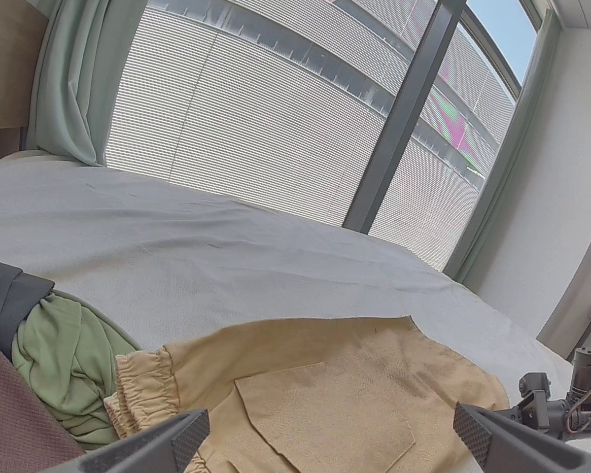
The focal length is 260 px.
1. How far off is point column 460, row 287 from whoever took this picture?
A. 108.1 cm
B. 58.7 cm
A.
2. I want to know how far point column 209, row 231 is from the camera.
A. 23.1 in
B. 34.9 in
A.
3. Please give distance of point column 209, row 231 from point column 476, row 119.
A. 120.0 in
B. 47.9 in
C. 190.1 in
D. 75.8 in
D.
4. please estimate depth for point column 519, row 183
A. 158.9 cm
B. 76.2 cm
A.
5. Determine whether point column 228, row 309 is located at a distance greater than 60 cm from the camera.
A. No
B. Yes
A.
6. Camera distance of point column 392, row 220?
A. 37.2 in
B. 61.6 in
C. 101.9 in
B.
